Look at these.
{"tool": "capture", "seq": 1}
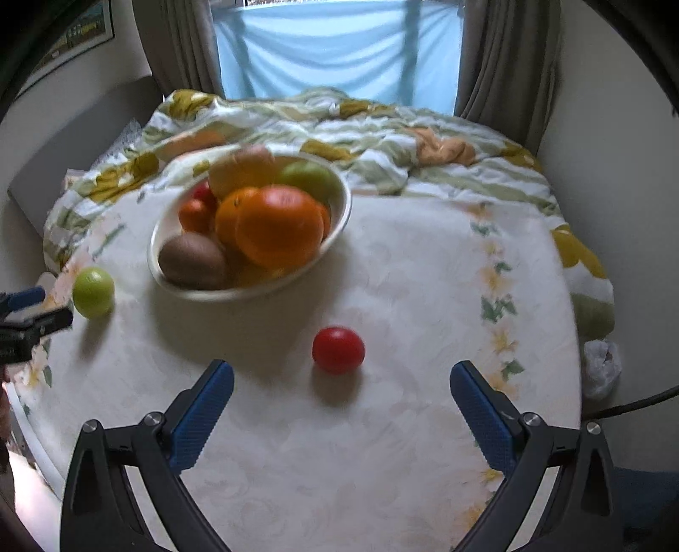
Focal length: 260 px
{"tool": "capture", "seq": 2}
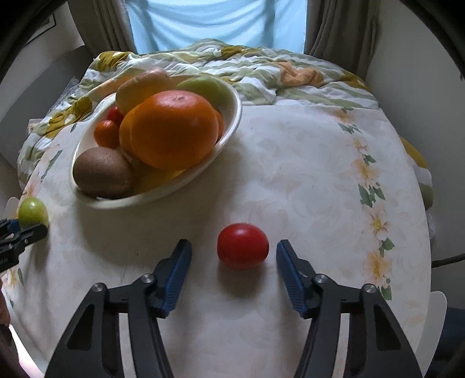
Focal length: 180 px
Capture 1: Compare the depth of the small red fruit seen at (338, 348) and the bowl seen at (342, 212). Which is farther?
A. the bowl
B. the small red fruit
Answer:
A
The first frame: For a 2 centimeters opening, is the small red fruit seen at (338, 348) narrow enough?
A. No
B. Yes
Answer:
A
